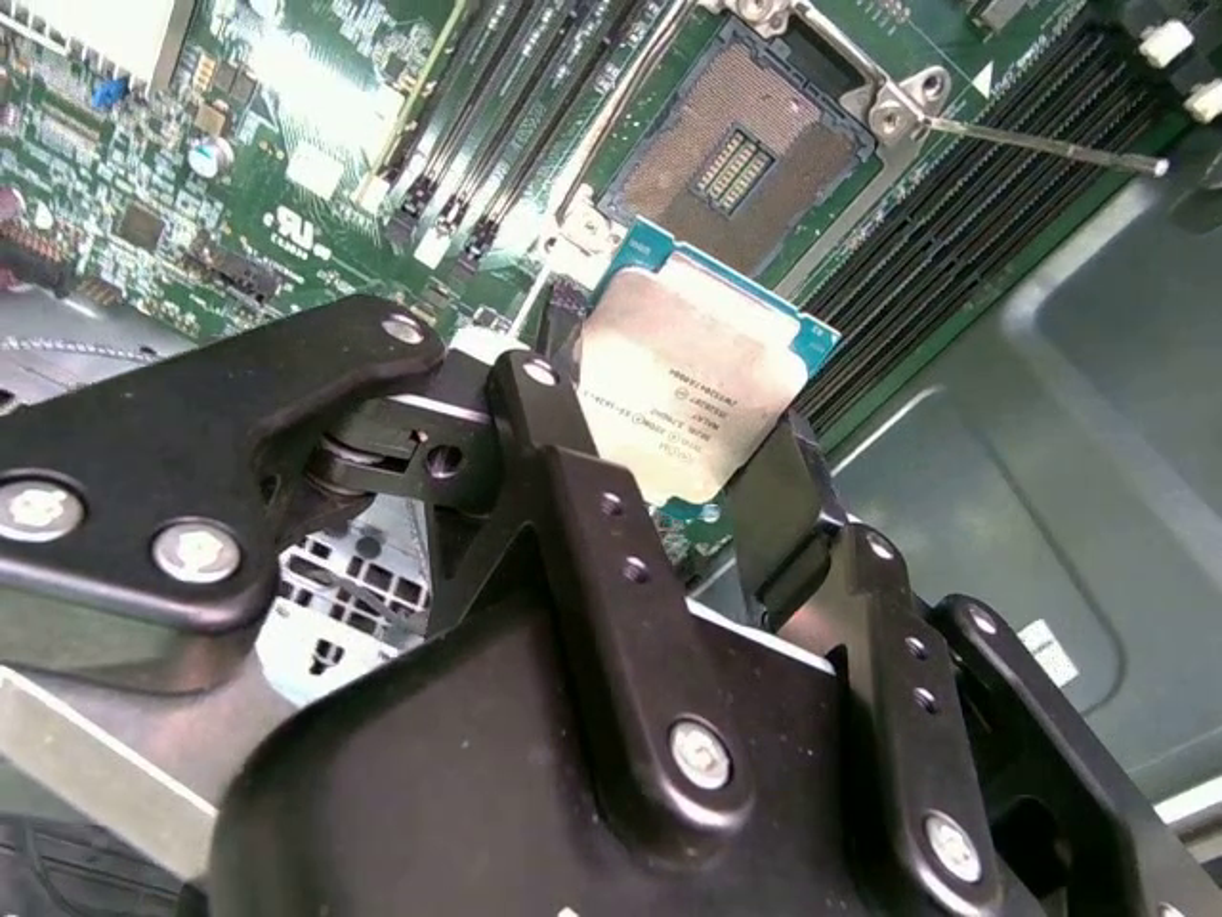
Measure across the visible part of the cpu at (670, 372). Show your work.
True size ~ 4.3 cm
Endpoints: (583, 321), (768, 430)
Apparent size = sqrt((768 - 583)**2 + (430 - 321)**2) = 215 px
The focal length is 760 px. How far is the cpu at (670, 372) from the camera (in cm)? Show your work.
Depth = focal length * true size / apparent size = 760 * 4.3 / 215 = 15.2 cm
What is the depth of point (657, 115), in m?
0.198
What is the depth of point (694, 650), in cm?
7.3
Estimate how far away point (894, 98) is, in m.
0.192
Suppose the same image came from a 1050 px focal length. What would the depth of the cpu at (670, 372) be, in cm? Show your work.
Depth = focal length * true size / apparent size = 1050 * 4.3 / 215 = 21.0 cm
